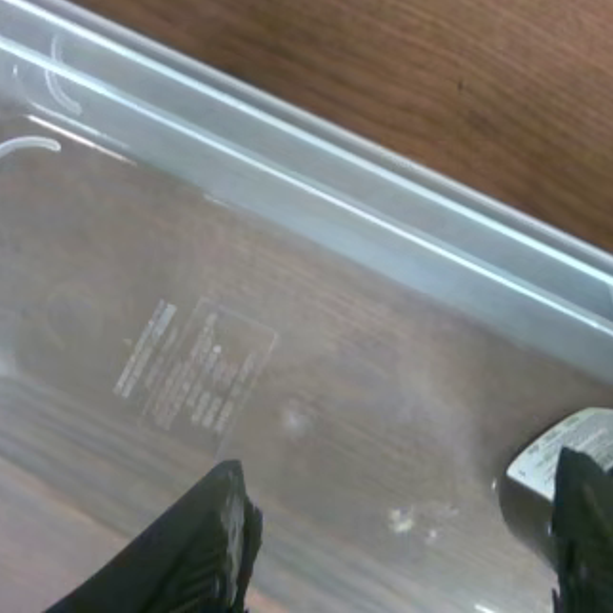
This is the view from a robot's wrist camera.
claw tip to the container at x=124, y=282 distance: 15 centimeters
